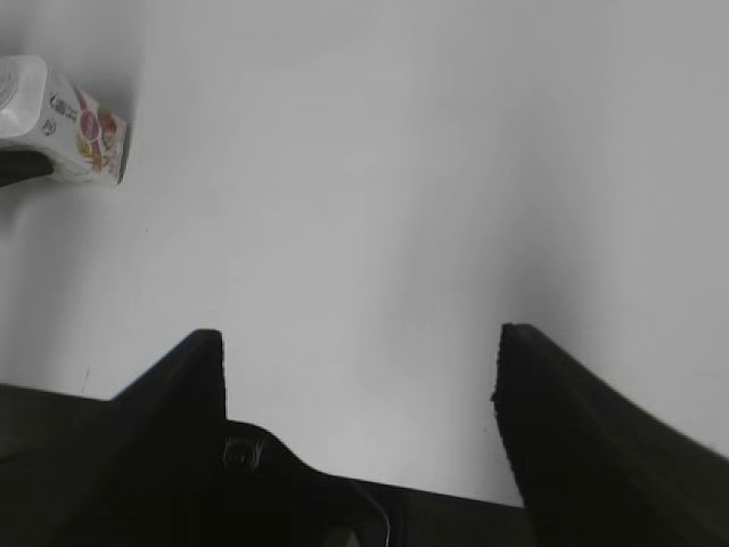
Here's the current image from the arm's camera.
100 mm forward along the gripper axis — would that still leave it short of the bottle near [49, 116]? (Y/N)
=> Y
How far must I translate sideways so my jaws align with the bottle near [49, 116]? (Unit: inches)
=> 7.4 in left
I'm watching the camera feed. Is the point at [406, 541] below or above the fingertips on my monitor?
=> below
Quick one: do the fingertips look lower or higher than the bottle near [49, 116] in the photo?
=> lower
